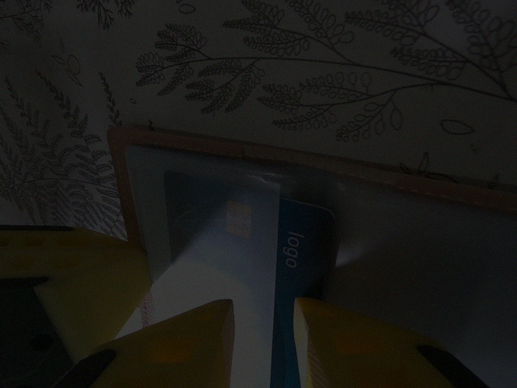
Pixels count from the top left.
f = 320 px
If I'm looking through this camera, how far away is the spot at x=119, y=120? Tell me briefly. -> Looks like 12.1 cm.
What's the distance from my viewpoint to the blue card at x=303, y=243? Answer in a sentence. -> The camera is 8.4 cm from the blue card at x=303, y=243.
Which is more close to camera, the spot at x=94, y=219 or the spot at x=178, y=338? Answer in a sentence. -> The spot at x=178, y=338 is closest.
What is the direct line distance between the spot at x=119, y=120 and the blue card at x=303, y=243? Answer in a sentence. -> That's roughly 8.6 cm.
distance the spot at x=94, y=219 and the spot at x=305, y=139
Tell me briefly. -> About 12.1 cm.
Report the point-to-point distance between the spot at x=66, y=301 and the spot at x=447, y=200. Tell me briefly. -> Somewhere around 10.7 cm.
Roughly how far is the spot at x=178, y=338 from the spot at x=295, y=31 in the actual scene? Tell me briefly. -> Around 7.8 cm.
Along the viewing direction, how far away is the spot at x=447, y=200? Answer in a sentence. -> The camera is 6.9 cm from the spot at x=447, y=200.
